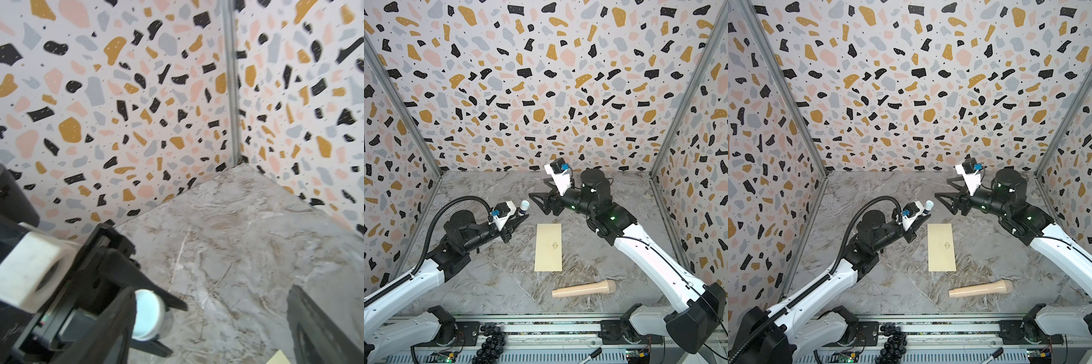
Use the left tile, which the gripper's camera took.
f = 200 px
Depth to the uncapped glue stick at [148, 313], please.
128 mm.
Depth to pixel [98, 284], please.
191 mm.
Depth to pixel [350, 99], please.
407 mm.
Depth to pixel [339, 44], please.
389 mm.
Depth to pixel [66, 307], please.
172 mm.
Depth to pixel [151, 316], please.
126 mm.
